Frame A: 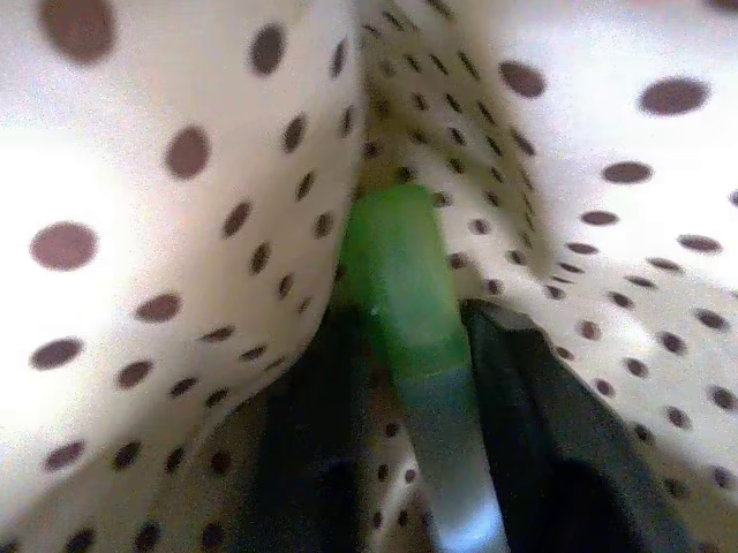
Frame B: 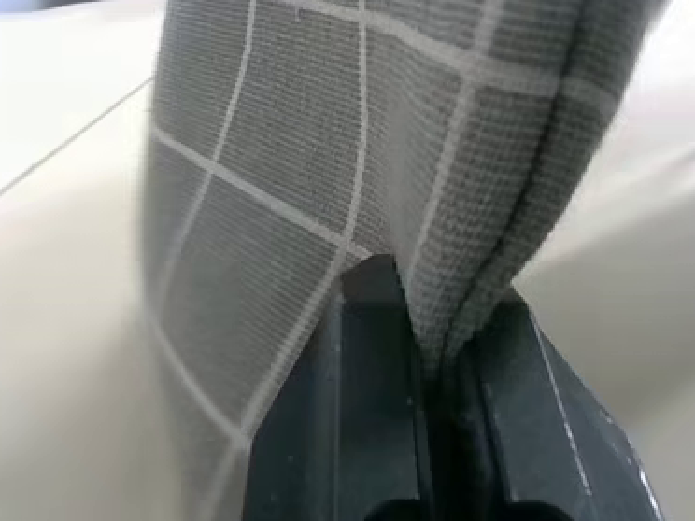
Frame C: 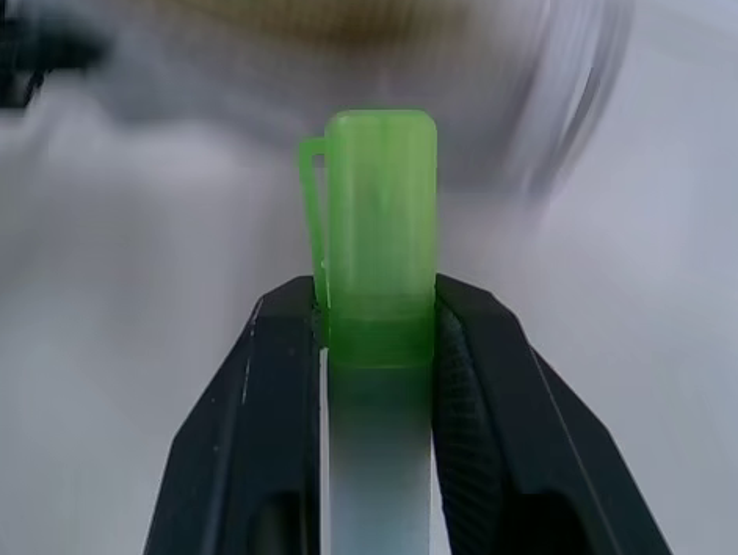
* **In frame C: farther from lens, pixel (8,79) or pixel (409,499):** Pixel (8,79)
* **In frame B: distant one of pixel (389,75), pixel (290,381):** Pixel (389,75)
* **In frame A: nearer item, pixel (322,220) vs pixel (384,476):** Pixel (322,220)
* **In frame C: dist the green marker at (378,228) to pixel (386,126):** 0.6 in
